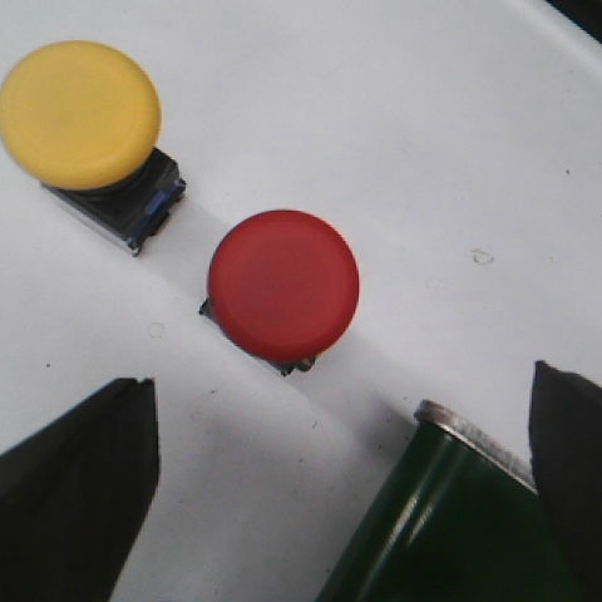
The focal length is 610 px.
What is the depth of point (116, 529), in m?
0.09
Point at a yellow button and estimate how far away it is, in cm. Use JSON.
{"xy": [79, 112], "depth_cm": 15.2}
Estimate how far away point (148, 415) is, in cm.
10.8
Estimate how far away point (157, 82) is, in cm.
23.6
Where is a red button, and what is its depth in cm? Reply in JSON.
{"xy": [282, 272], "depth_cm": 15.4}
